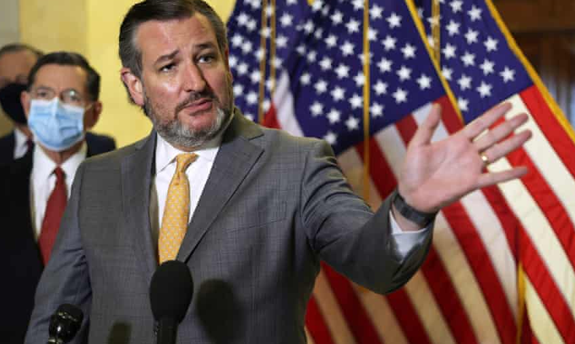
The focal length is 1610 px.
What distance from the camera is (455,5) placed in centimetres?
689

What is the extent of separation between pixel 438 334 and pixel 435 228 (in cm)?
44

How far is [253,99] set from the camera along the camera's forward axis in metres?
7.81

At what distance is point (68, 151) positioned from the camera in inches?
254

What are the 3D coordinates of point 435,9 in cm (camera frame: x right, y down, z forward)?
(64, -71, 700)

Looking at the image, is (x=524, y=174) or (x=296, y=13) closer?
(x=524, y=174)

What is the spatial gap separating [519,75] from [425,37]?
433mm

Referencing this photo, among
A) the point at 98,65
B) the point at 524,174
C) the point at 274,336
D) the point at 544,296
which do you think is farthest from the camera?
the point at 98,65

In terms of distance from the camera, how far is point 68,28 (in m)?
9.58

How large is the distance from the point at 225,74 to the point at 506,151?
1476 mm

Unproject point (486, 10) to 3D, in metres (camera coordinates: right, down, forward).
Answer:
(0.85, -0.69, 6.82)

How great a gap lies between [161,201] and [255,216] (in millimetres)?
350

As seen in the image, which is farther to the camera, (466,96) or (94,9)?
(94,9)

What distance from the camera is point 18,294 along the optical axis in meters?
5.59

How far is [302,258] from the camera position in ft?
12.5

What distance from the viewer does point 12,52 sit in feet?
29.8

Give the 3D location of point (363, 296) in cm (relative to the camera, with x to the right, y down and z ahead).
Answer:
(32, 52, 671)

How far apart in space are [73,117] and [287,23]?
1435mm

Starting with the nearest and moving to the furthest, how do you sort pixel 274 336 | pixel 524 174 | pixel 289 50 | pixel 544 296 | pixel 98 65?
1. pixel 524 174
2. pixel 274 336
3. pixel 544 296
4. pixel 289 50
5. pixel 98 65

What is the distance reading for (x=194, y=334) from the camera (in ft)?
11.8

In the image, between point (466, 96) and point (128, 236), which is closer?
point (128, 236)

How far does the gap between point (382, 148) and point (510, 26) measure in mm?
2265

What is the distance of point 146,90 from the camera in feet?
13.3
